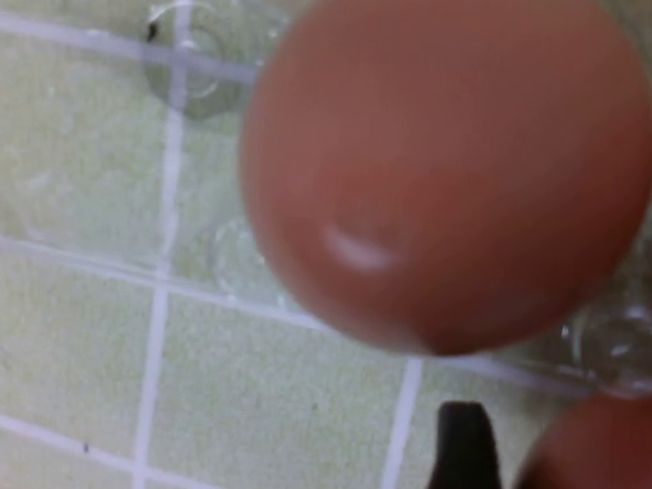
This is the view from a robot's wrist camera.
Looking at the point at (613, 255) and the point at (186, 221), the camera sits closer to the point at (613, 255).
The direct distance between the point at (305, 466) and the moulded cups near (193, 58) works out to 7.6 centimetres.
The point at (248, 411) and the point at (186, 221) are 3.8 centimetres apart.
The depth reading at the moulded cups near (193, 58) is 12.2 centimetres.
